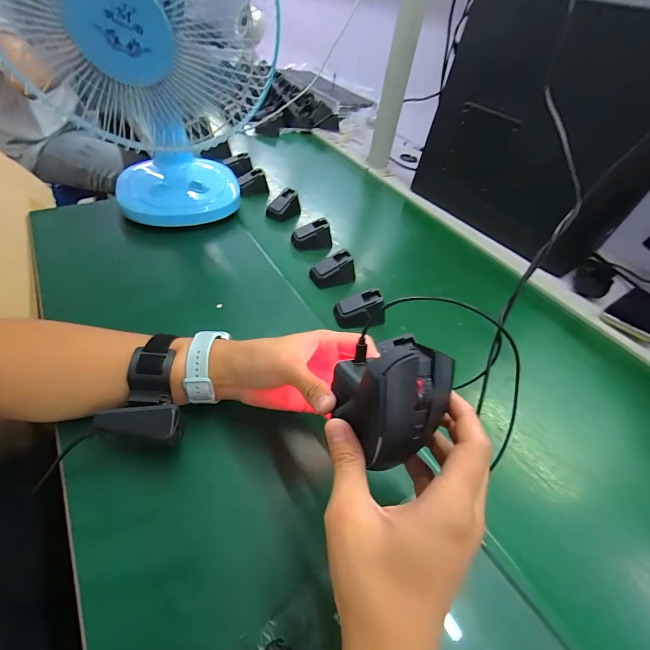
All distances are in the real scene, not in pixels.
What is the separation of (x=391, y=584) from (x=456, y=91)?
0.755 meters

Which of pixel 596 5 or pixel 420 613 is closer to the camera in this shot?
pixel 420 613

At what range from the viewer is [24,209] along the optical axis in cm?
55.4

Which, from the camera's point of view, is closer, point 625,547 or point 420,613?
point 420,613

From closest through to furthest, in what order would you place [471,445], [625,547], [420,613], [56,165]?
[420,613]
[471,445]
[625,547]
[56,165]

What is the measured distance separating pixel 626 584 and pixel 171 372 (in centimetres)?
84.0

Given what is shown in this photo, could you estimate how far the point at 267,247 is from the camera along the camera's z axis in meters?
0.586

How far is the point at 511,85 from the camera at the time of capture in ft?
1.703

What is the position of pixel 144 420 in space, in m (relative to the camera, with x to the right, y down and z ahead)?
(-0.154, 0.082, 0.283)

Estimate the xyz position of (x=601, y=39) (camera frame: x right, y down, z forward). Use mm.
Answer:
(388, -401, 465)

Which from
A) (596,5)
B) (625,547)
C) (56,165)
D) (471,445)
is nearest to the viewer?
(471,445)

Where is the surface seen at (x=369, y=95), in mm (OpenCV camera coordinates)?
(148, -762, 1100)

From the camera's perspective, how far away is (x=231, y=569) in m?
0.263

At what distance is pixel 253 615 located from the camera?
24.2 centimetres

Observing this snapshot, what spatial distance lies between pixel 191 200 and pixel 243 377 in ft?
1.251

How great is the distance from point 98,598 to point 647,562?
0.831 m

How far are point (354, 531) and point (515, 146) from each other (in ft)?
2.250

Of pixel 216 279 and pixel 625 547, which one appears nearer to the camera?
pixel 216 279

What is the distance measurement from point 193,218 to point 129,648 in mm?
509

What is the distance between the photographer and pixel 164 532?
0.274 metres

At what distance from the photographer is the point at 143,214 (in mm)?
521

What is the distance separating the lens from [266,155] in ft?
2.983

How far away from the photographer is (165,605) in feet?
0.786
